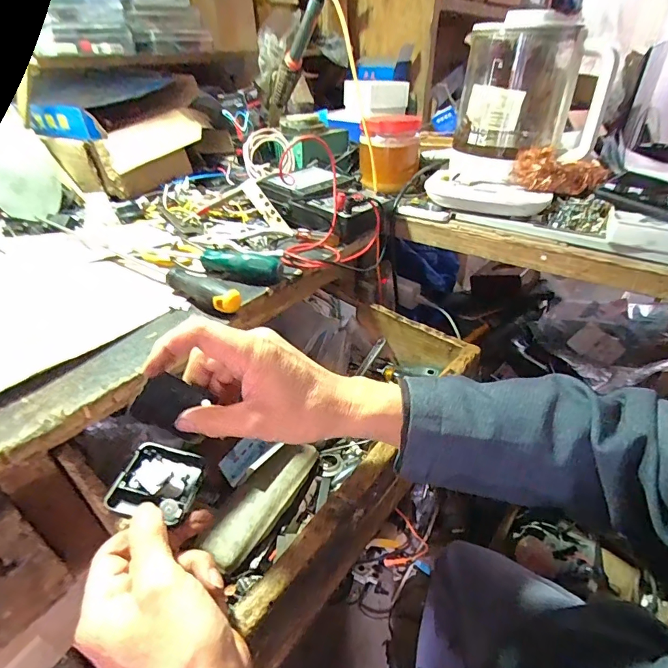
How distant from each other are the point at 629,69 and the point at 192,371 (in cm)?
244.7

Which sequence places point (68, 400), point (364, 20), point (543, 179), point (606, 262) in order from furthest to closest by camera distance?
1. point (364, 20)
2. point (543, 179)
3. point (606, 262)
4. point (68, 400)

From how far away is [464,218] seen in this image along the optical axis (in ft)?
1.906

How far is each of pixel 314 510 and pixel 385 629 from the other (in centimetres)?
68.0

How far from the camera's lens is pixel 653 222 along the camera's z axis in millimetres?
469

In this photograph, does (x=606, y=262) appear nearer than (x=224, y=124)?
Yes

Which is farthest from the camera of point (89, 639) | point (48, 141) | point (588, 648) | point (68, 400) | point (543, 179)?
point (48, 141)

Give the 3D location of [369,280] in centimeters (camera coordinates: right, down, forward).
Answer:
(5.8, -8.7, 69.2)

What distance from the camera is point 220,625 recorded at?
24.3 cm

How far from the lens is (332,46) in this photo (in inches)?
36.45

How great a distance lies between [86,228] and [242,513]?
0.429m

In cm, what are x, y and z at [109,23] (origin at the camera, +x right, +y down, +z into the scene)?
(-29.5, -40.8, 55.9)

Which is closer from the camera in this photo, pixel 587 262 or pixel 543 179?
pixel 587 262

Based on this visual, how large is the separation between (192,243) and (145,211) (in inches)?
5.84

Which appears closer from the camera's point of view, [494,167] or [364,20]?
[494,167]

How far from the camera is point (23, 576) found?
0.368 m

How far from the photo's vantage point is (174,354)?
0.292 metres

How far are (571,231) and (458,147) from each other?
217mm

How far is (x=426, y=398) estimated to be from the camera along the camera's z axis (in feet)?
1.081

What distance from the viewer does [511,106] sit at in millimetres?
751

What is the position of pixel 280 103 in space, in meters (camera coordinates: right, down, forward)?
(-0.092, -0.400, 0.736)

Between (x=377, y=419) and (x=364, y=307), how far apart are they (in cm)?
29.8

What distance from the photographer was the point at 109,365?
14.52 inches
